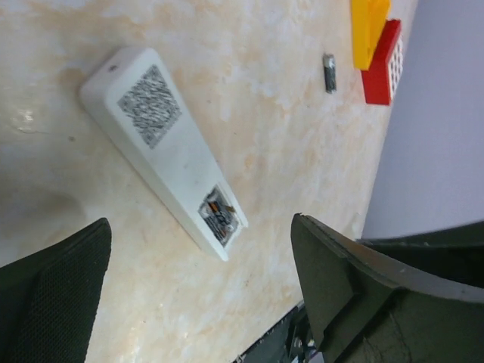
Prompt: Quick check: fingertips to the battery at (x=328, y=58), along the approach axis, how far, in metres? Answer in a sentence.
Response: The fingertips would draw even with the battery at (x=328, y=58) after a forward move of 0.220m.

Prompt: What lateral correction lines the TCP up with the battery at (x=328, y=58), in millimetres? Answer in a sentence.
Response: Measured sideways from the fingers, the position of the battery at (x=328, y=58) is 122mm right.

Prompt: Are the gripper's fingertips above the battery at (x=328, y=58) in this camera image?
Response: No.

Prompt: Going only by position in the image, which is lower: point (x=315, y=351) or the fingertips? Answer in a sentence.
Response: In the image, point (x=315, y=351) appears lower than the fingertips.

